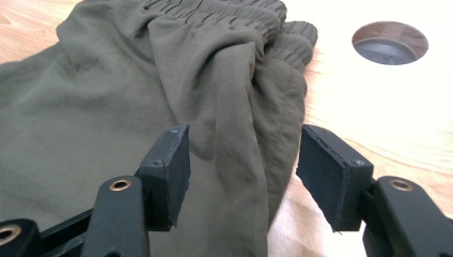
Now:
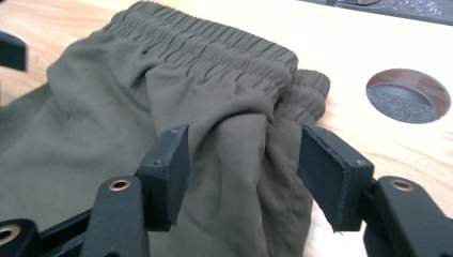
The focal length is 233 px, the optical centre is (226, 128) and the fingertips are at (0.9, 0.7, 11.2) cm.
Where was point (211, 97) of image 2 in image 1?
[207, 36]
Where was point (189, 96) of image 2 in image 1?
[188, 39]
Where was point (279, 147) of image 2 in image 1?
[269, 80]
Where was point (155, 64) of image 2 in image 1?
[156, 16]
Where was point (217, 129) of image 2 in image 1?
[213, 59]
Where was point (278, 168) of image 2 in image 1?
[268, 96]
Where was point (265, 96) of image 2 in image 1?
[256, 32]
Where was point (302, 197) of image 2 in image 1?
[291, 122]
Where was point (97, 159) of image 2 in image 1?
[106, 97]
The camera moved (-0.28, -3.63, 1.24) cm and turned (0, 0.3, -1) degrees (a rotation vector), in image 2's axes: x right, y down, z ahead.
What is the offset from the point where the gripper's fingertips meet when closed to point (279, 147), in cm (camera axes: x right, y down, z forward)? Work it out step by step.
In image 1: (269, 80)
Lens distortion: small
With the camera's turn undone = (269, 80) rotated by (0, -0.3, 1) degrees = (269, 81)
Shift in y = 81 - 147 = -66 px
Pixels from centre = 81 - 128 = -47 px
Depth = (focal length * move down - pixels from centre * move ahead) / shift = (233 * (-3.63) - (-47) * 1.24) / (-66) = (-845.79 - (-58.28)) / (-66) = -787.51 / (-66) = 11.9 cm
Right of the camera = (x - centre x) * depth / focal length = (279 - 226) * 11.9 / 233 = 2.7 cm
Down from the camera = (y - centre y) * depth / focal length = (147 - 128) * 11.9 / 233 = 1.0 cm
Offset = (right, down, depth) - fingertips = (2.7, 1.0, 11.9) - (0.9, 0.7, 11.2) = (1.8, 0.3, 0.7) cm
Between the fingers? maybe
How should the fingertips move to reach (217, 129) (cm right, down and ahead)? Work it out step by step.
In image 1: (213, 59)
Lens distortion: small
With the camera's turn undone = (213, 59) rotated by (0, -0.3, 1) degrees = (213, 59)
Shift in y = 59 - 129 = -70 px
Pixels from centre = 59 - 128 = -69 px
Depth = (focal length * move down - pixels from centre * move ahead) / shift = (233 * (-3.63) - (-69) * 1.24) / (-70) = (-845.79 - (-85.56)) / (-70) = -760.23 / (-70) = 10.9 cm
Right of the camera = (x - centre x) * depth / focal length = (217 - 226) * 10.9 / 233 = -0.4 cm
Down from the camera = (y - centre y) * depth / focal length = (129 - 128) * 10.9 / 233 = 0.0 cm
Offset = (right, down, depth) - fingertips = (-0.4, 0.0, 10.9) - (0.9, 0.7, 11.2) = (-1.3, -0.7, -0.3) cm
Between the fingers? yes
